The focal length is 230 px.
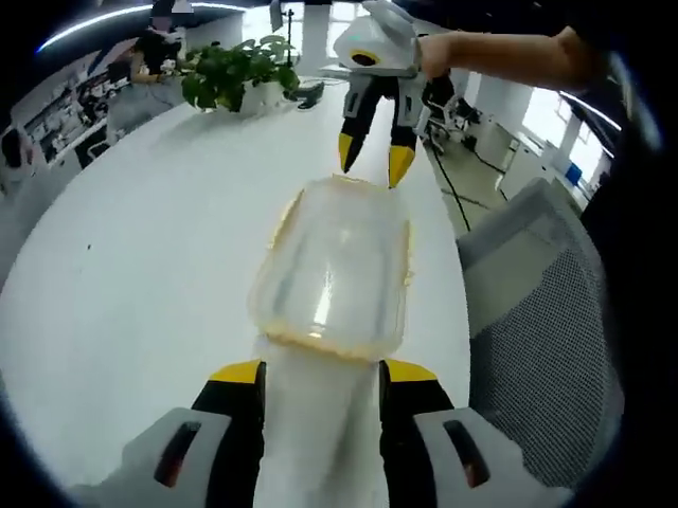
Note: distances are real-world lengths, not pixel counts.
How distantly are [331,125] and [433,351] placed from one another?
0.58m

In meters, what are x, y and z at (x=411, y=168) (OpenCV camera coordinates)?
(0.169, -0.186, 0.432)

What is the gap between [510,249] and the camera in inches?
9.41

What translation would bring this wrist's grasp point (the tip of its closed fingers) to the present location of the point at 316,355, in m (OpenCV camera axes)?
(-0.012, 0.038, 0.063)

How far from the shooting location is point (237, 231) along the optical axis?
268 mm

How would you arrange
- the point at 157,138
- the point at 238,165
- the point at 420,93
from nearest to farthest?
the point at 420,93 < the point at 238,165 < the point at 157,138

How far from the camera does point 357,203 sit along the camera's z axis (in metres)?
0.33

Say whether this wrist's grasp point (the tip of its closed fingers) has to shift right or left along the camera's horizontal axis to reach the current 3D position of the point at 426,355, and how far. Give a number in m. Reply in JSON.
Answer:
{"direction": "right", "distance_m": 0.097}

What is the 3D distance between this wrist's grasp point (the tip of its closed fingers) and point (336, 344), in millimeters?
78

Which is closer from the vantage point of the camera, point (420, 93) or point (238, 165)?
point (420, 93)

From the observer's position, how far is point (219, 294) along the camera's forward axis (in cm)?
21.1

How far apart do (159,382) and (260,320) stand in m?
0.13

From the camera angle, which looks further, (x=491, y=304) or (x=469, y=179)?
(x=469, y=179)

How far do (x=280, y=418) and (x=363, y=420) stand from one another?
0.07 metres

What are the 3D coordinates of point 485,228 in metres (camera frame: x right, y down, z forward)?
(0.225, -0.041, 0.272)

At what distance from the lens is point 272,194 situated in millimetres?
322

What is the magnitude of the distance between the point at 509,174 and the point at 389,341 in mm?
3170

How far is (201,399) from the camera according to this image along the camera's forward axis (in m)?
0.06

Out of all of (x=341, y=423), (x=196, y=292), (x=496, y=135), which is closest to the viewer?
(x=341, y=423)

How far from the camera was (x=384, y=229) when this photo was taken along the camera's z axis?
30.0 centimetres

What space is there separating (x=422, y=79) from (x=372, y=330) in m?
0.26

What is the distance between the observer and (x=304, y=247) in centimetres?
26.4

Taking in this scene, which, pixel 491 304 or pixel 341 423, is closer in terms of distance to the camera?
pixel 341 423

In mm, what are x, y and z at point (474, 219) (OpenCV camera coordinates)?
(1323, -341, 1779)

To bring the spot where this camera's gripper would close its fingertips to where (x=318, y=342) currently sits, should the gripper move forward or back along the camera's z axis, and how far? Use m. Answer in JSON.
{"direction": "forward", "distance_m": 0.071}

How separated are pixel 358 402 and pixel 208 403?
5.61 inches

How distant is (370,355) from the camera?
0.19 meters
